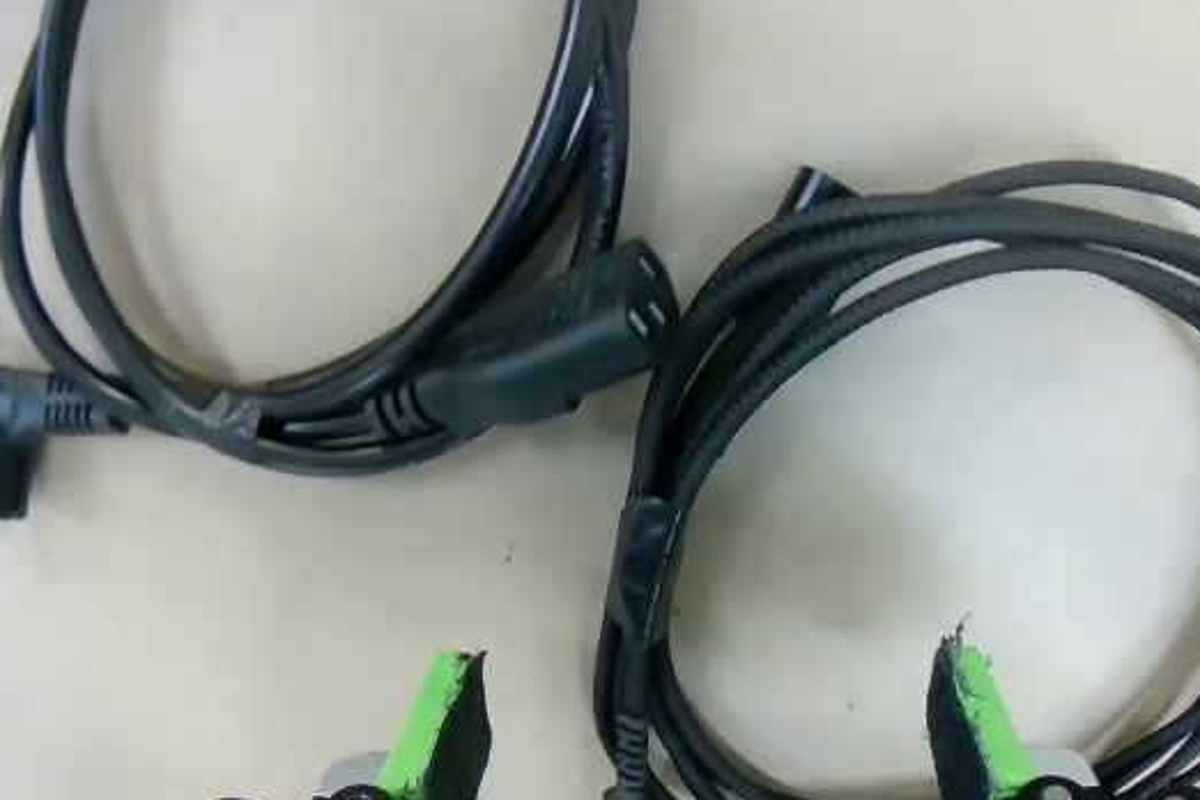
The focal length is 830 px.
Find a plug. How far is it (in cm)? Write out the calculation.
Pixel: (591, 327)
Edges: (519, 297), (575, 407)
Span in pixels = sqrt((575 - 519)^2 + (407 - 297)^2) = 123 px
Actual span: about 2.0 cm
Depth = focal length * actual span / span in pixels = 830 * 2.0 / 123 = 13.5 cm
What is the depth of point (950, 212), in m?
0.128
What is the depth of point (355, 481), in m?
0.165
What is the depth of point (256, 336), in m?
0.156
